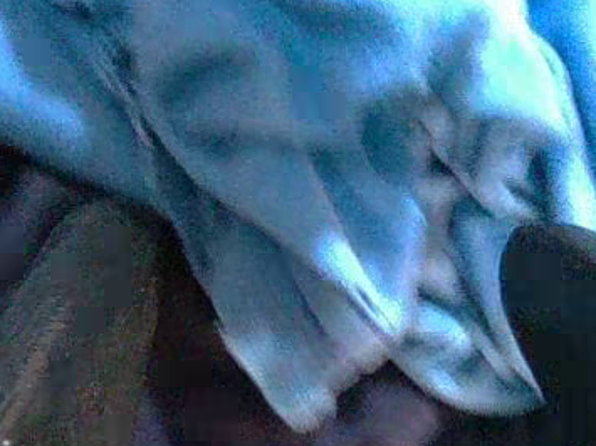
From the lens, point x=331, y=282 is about 3.8in away.
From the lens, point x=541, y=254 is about 3.8in away.
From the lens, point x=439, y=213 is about 5.2in away.
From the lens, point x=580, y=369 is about 3.2in away.
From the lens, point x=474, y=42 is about 3.4in away.
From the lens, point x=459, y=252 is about 5.5in away.
